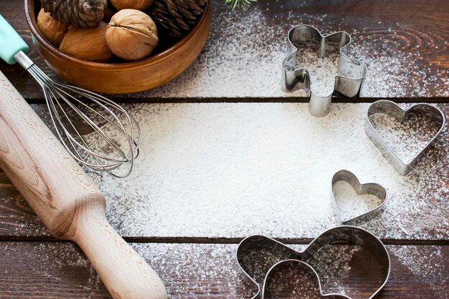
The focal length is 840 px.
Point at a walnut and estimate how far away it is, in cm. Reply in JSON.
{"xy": [87, 43], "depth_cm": 61.1}
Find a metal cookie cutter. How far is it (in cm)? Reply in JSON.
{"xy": [323, 47], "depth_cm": 65.8}
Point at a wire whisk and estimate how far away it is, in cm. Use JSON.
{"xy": [90, 119], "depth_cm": 62.3}
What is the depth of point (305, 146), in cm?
62.2
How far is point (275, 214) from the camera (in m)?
0.595
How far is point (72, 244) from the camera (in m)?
0.593
